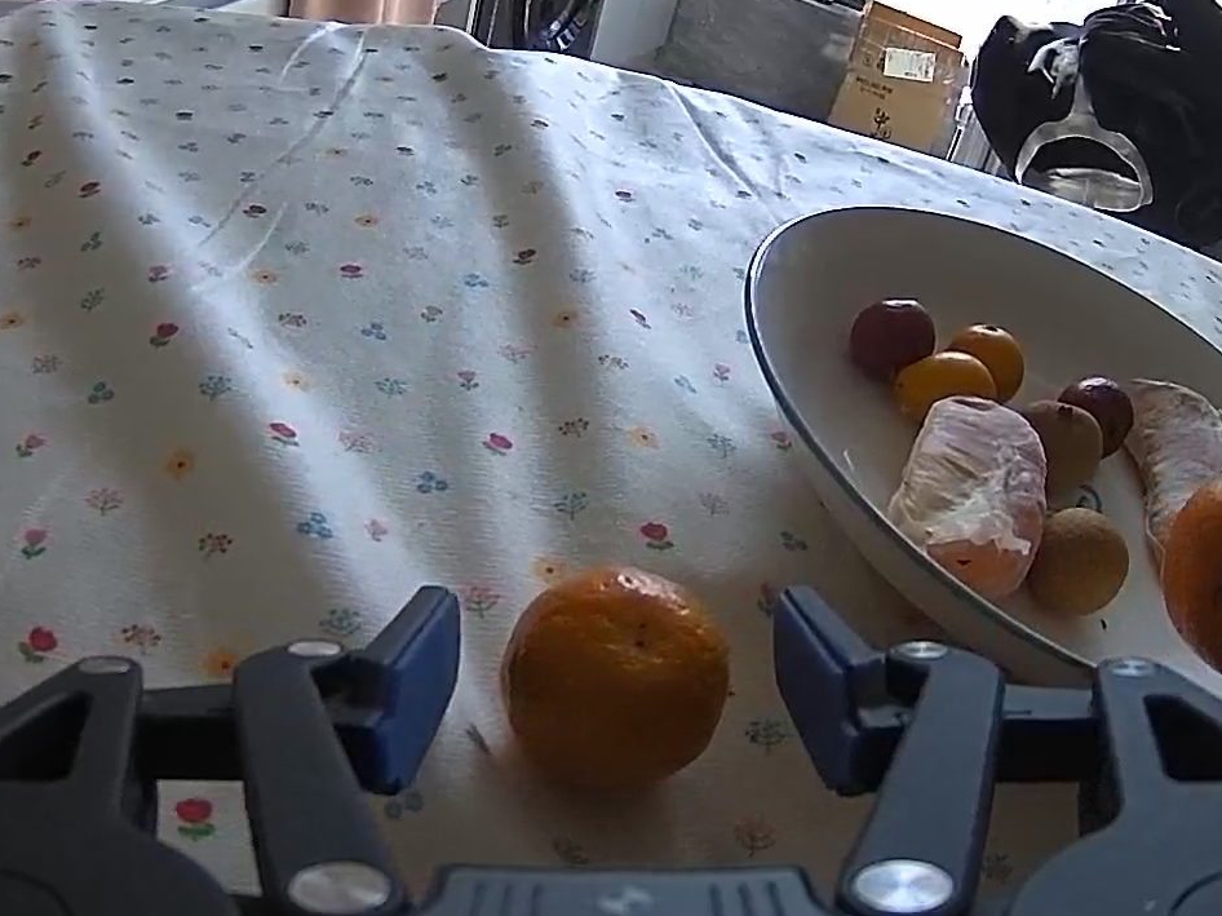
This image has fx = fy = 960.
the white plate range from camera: 27 centimeters
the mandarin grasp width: 4 centimeters
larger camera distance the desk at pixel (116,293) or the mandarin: The desk
